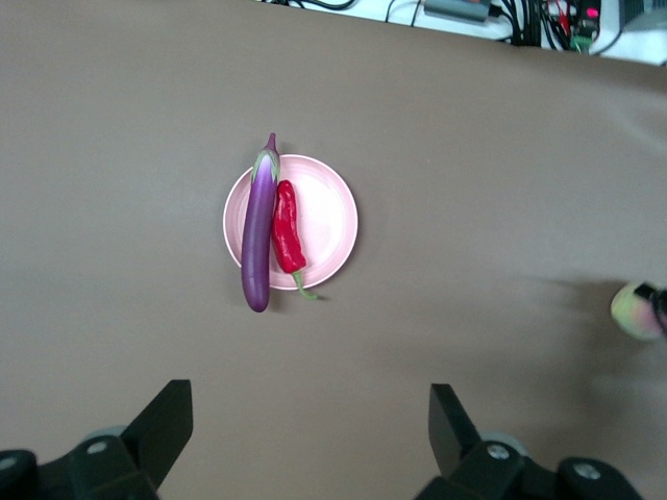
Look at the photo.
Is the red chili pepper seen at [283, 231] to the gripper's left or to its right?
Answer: left
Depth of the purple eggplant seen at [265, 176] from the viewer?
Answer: ~553 millimeters
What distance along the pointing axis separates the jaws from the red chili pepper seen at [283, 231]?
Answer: ~418 millimeters
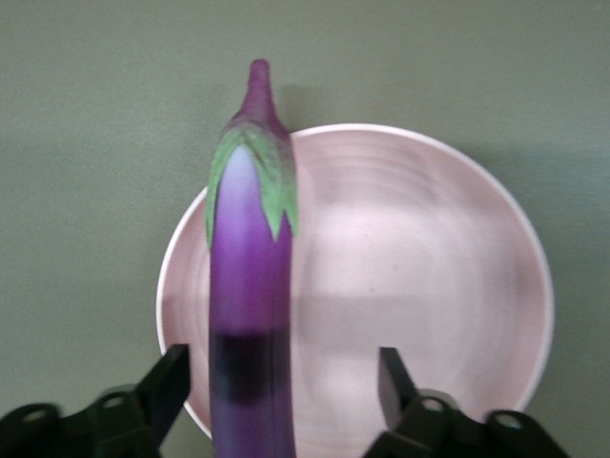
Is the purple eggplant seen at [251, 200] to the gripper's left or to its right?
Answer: left
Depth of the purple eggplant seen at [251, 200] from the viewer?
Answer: ~133 millimeters
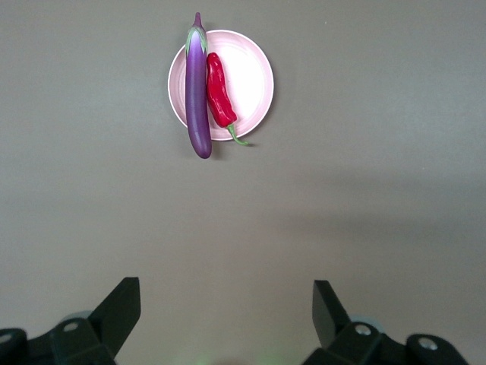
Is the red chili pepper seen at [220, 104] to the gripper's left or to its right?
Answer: left
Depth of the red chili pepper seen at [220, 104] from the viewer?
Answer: ~534 millimeters
